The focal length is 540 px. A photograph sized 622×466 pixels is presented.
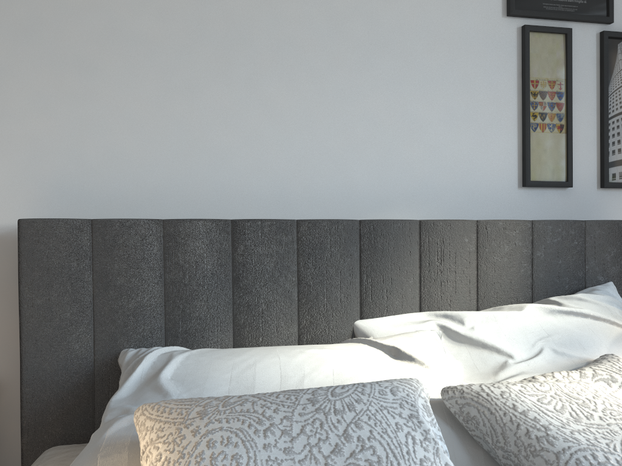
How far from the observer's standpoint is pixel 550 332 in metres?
1.34

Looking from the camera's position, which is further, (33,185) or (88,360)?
(33,185)

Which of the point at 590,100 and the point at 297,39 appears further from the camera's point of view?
the point at 590,100

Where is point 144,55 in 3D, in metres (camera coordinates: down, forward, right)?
(-0.52, 1.48, -0.46)

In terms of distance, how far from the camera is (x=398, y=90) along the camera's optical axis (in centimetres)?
162

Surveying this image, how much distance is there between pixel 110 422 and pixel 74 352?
0.36 m

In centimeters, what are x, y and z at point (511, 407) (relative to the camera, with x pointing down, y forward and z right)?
(28, 92, 34)

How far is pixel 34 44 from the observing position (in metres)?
1.43

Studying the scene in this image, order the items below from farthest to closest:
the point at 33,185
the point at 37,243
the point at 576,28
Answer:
the point at 576,28 → the point at 33,185 → the point at 37,243

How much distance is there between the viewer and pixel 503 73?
5.51ft

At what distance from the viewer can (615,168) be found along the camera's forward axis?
1.74 m

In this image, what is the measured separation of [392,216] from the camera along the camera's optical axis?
162 centimetres

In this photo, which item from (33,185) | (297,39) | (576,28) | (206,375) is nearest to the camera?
(206,375)

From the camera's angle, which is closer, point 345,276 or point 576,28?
point 345,276

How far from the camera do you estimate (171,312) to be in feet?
4.40

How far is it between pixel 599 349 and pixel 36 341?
1.34 m

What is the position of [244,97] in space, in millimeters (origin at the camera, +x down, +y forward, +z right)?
(-412, 1531, -189)

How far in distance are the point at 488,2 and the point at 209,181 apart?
3.35ft

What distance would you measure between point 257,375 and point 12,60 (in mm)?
1053

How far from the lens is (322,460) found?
766 millimetres

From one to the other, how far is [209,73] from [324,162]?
41cm

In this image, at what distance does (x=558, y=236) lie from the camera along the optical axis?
153 centimetres

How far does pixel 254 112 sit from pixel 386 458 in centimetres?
106
